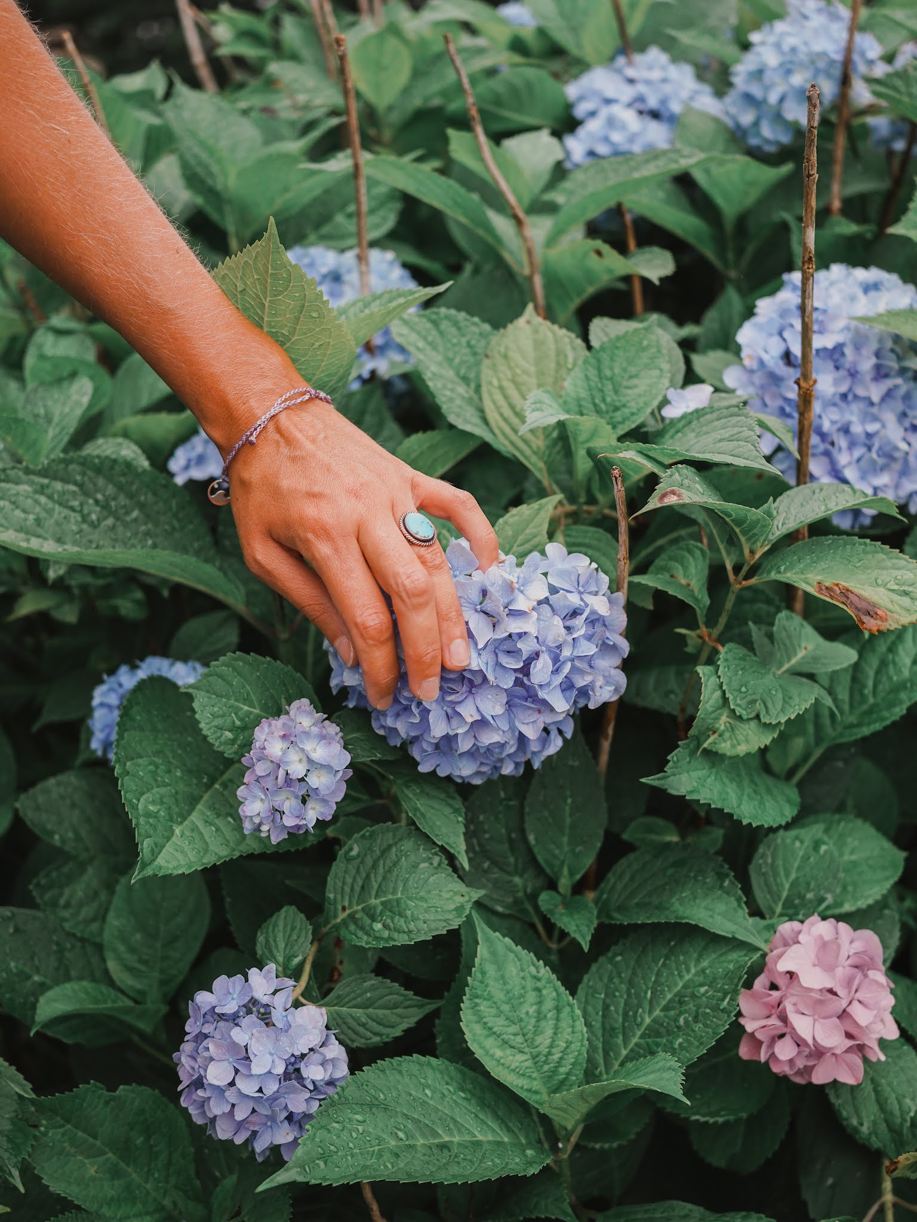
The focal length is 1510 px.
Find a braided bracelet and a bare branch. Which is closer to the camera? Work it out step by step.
Braided bracelet: pixel (252, 437), depth ~ 85.2 cm
Bare branch: pixel (501, 181), depth ~ 108.0 cm
Depths: 85.2 < 108.0
Closer to the camera: braided bracelet
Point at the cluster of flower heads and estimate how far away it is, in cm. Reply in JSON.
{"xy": [510, 666], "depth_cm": 83.2}
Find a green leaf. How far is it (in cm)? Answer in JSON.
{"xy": [417, 1128], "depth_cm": 82.8}
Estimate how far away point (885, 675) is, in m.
0.996
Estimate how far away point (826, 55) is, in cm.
123.4
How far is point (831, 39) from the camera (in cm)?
124.0
